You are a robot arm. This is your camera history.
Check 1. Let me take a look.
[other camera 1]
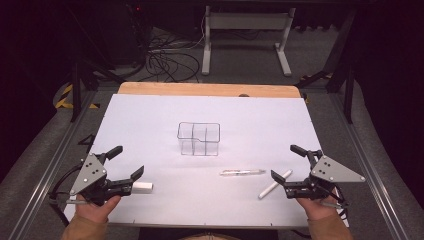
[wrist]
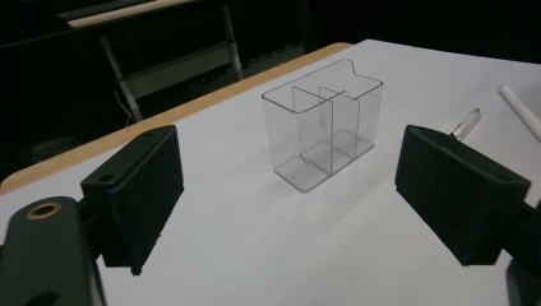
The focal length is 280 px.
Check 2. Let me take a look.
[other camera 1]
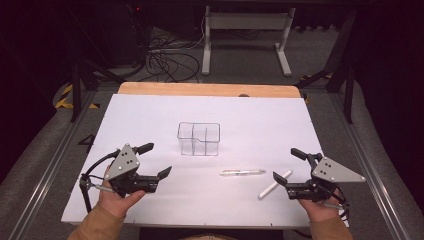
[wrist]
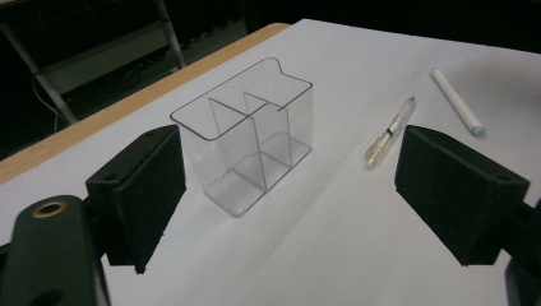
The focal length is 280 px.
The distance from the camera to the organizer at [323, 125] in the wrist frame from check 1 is 0.273 m.
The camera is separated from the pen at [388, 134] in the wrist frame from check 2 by 0.326 m.
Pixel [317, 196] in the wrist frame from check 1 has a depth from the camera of 0.301 m.
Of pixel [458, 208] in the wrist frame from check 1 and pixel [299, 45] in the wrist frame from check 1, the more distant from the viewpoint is pixel [299, 45] in the wrist frame from check 1.
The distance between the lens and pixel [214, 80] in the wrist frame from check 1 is 2.410 m.
